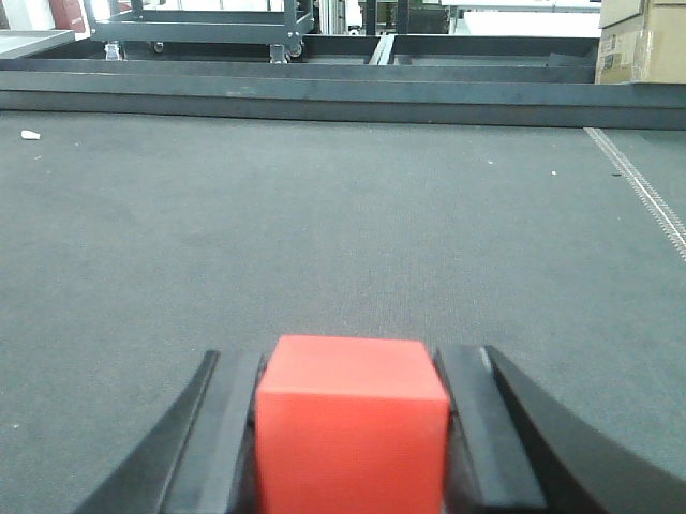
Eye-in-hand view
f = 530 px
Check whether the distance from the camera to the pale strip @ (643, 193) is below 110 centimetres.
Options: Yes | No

Yes

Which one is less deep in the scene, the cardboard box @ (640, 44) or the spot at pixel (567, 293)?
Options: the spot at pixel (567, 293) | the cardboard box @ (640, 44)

the spot at pixel (567, 293)

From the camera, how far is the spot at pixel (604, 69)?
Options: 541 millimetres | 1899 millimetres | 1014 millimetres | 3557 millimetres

1014 millimetres

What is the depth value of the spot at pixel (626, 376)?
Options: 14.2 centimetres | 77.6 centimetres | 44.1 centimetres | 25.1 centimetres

44.1 centimetres

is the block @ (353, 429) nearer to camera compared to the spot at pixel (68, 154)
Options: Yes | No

Yes

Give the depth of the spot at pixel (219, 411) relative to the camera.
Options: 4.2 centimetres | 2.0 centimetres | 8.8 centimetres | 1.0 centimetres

8.8 centimetres

